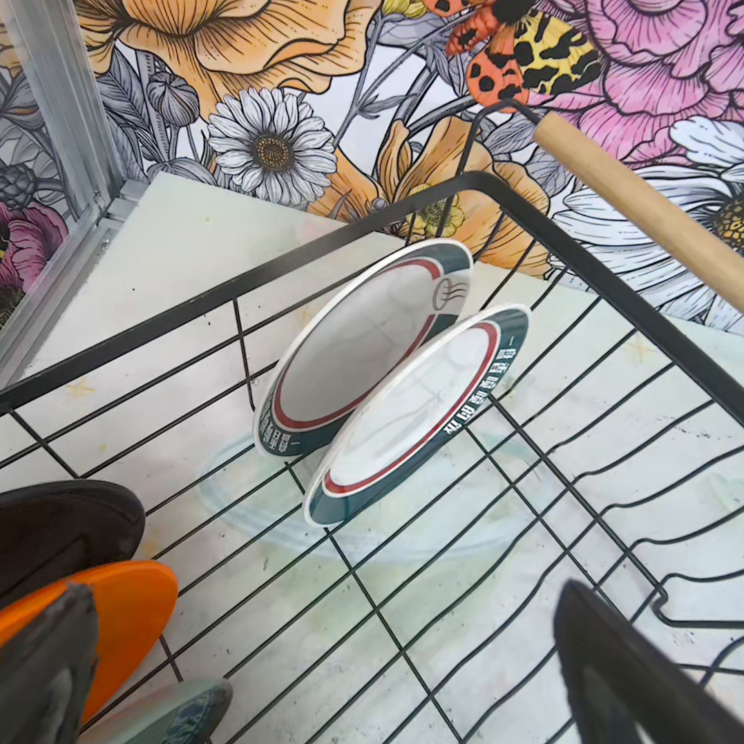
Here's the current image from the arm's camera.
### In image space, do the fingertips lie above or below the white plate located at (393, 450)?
Below

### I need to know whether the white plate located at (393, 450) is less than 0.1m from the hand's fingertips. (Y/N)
N

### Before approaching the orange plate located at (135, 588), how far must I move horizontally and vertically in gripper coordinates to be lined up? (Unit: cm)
Left: 8.9cm / down: 10.7cm

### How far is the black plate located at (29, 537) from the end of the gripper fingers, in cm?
19.8cm

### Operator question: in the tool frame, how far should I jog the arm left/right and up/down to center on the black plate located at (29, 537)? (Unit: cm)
Left: 14.2cm / down: 9.0cm

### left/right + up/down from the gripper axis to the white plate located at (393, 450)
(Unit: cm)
Right: 5.0cm / down: 12.1cm

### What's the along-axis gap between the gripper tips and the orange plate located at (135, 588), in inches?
3.5in

